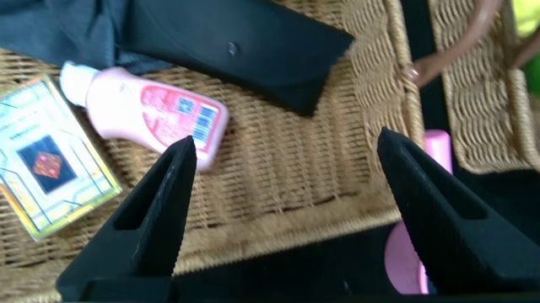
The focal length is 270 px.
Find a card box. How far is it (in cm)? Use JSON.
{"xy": [51, 156], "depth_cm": 18.2}
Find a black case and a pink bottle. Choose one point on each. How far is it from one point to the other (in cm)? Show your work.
Black case: at (245, 50), depth ~ 19.8 cm
Pink bottle: at (152, 109), depth ~ 18.7 cm
Offset across the image ~ 7.7 cm
Depth offset = 19.8 - 18.7 = 1.1 cm
Distance = sqrt(offset across the image**2 + depth offset**2) = sqrt(7.7**2 + 1.1**2) = 7.8 cm
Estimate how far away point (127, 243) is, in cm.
6.8
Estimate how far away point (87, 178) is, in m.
0.18
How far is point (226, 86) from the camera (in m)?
0.23
